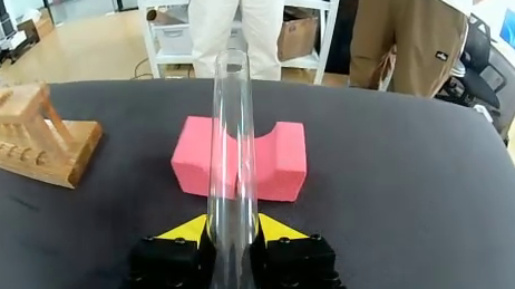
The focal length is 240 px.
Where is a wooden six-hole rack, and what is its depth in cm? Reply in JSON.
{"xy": [49, 150], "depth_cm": 14.6}
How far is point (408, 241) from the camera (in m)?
0.133
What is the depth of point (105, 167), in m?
0.177
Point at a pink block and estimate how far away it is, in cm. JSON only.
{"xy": [282, 147], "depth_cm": 14.5}
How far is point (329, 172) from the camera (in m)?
0.180
